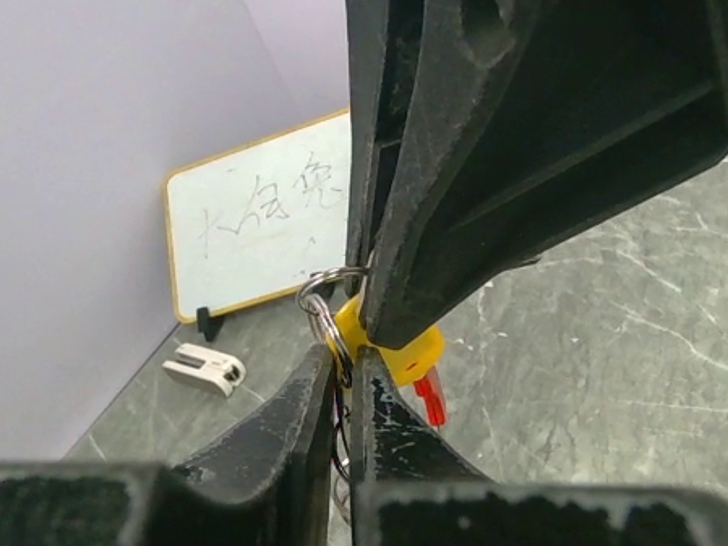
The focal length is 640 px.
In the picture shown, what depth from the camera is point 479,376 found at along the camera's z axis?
0.552m

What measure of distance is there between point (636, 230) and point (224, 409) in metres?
0.448

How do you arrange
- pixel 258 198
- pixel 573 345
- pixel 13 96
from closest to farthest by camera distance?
1. pixel 573 345
2. pixel 13 96
3. pixel 258 198

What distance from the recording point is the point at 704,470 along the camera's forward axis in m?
0.413

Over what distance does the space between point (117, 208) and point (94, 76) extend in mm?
150

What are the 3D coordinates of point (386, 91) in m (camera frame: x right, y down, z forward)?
(0.004, -0.028, 0.100)

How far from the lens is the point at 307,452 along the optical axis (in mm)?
86

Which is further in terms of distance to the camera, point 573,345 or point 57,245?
point 57,245

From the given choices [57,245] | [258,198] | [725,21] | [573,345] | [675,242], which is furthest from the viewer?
[258,198]

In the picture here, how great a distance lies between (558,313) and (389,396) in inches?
19.46

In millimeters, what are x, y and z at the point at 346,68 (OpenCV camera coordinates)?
(-24, -279, 873)

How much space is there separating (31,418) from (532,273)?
22.17 inches

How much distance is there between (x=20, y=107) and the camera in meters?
0.665

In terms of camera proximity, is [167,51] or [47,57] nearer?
[47,57]

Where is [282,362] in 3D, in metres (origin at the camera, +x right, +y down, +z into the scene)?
(-0.085, 0.094, 0.672)

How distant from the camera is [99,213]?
0.746 meters

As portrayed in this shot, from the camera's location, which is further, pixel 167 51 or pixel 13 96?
pixel 167 51

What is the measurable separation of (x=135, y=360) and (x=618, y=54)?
786mm

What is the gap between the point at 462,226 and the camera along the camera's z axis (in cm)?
11.3

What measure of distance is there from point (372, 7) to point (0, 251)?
683 mm

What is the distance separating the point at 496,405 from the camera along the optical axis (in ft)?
1.708

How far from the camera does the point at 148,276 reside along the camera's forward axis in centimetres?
80.4

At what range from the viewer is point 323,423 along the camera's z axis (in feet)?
0.315
